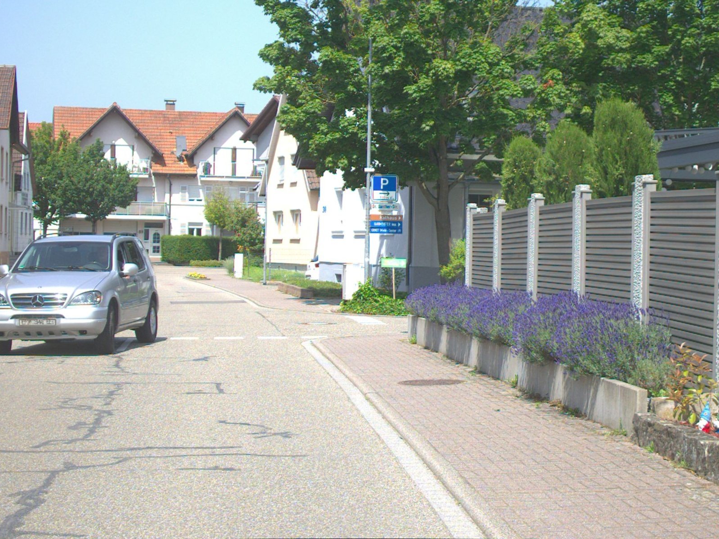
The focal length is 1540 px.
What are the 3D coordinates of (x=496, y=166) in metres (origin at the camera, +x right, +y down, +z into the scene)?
(3.53, -2.64, 39.80)

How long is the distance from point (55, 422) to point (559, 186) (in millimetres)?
7312

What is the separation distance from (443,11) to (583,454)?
2399cm

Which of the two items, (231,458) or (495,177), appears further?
(495,177)

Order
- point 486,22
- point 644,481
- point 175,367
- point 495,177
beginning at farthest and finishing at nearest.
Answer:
point 495,177 > point 486,22 > point 175,367 > point 644,481

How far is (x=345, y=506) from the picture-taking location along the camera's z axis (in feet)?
30.6

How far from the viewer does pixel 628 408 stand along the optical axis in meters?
12.2

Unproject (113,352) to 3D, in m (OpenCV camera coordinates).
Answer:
(-3.59, 1.20, 22.38)

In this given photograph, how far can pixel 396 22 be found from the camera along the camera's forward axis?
35.8m

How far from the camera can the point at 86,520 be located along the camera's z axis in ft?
29.0

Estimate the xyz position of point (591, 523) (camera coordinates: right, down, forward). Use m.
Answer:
(1.29, 1.40, 8.59)

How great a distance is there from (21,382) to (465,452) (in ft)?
25.7

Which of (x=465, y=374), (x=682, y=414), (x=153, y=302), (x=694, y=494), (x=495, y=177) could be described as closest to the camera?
(x=694, y=494)

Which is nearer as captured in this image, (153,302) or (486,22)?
(153,302)

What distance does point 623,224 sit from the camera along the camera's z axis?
49.7ft

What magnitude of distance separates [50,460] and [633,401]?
14.8 feet

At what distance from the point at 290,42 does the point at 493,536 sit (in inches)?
1281

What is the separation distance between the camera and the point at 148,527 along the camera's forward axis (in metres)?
8.61

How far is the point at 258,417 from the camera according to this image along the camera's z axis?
47.0 feet

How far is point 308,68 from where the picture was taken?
3833cm

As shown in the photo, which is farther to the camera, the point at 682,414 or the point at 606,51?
the point at 606,51

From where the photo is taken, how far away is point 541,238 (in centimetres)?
1887

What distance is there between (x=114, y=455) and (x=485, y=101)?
26692 mm
